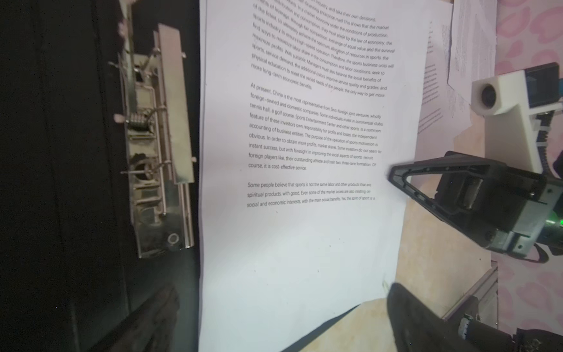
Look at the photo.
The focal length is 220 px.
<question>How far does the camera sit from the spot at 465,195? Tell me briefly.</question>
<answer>Looking through the camera, the spot at 465,195 is about 0.202 metres away.</answer>
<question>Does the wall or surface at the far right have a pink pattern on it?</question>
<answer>Yes, it has a pink pattern.</answer>
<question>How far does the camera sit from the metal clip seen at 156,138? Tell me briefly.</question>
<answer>The camera sees the metal clip seen at 156,138 at a depth of 0.111 metres.</answer>
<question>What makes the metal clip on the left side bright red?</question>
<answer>It isn't red; it's silver.</answer>
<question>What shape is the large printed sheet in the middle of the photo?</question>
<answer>It is rectangular.</answer>
